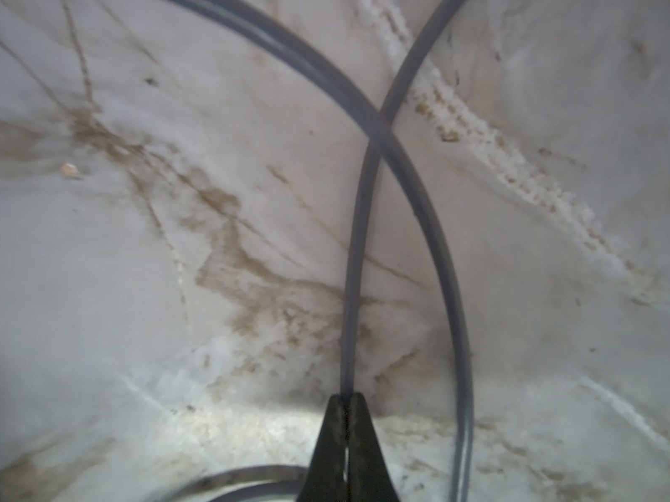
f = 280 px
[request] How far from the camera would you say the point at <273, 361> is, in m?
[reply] Maybe 0.098 m.
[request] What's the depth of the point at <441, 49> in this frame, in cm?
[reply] 8.2 cm or so.
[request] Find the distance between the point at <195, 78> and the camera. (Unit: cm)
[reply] Close to 8.8 cm.
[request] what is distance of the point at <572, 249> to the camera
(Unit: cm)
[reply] 8.7 cm, roughly.
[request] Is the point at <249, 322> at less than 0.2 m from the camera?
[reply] yes
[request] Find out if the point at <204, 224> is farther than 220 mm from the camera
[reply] no
